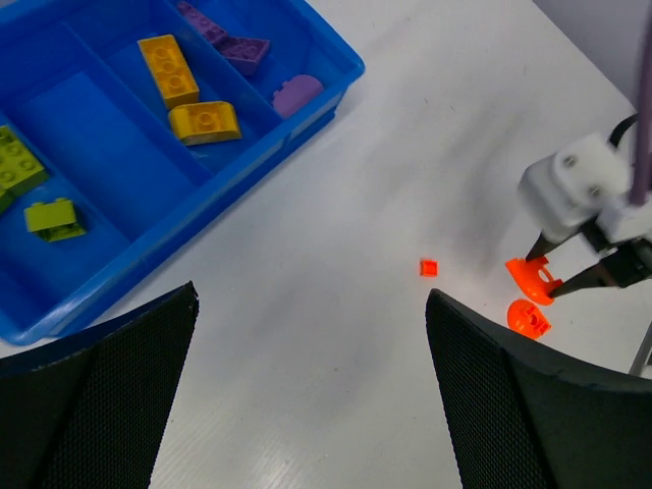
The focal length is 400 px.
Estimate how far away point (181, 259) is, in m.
0.357
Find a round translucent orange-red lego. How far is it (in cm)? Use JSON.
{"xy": [526, 320], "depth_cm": 43.2}
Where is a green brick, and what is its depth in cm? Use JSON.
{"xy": [51, 221], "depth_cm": 30.1}
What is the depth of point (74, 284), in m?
0.323
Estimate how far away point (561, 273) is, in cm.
47.7
